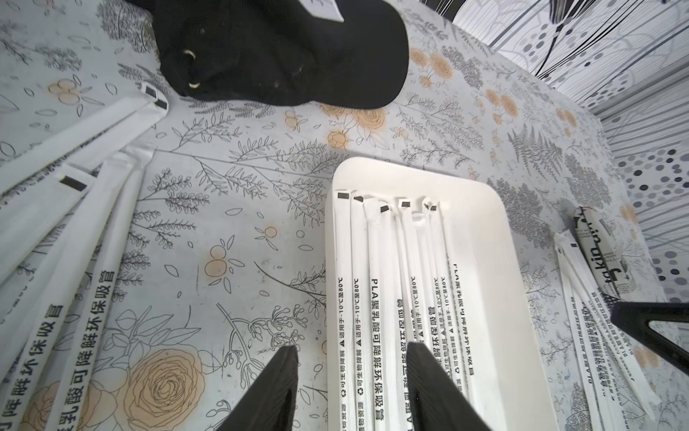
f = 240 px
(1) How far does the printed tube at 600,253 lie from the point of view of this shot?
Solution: roughly 13.2 in
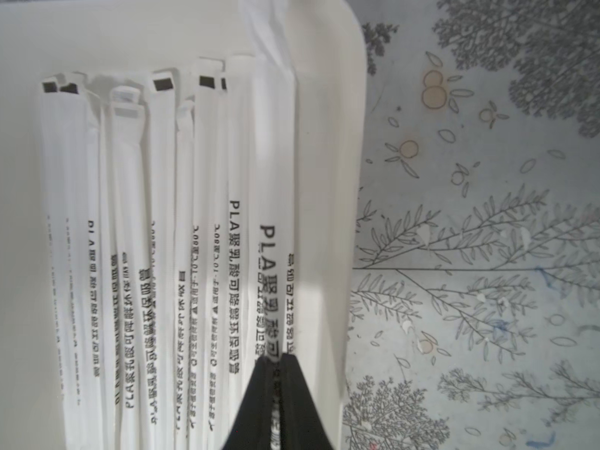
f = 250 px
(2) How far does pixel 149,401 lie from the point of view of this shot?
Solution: roughly 5.5 in
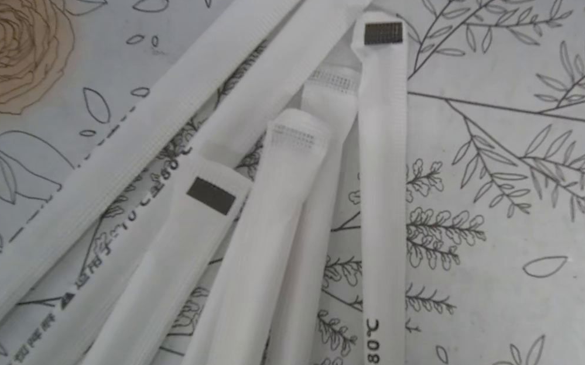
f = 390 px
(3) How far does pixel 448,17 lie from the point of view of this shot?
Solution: roughly 3.8 in
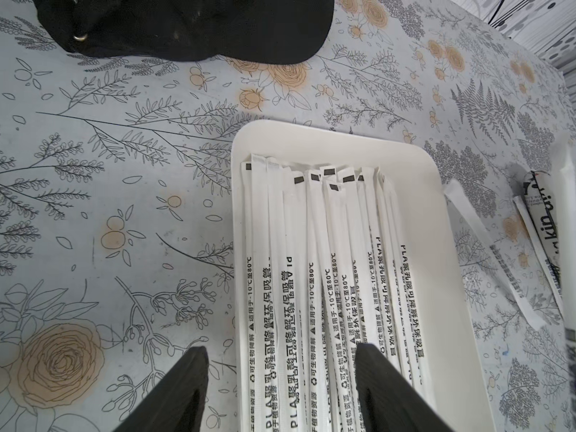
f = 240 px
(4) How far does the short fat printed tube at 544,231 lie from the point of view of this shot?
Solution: roughly 12.6 in
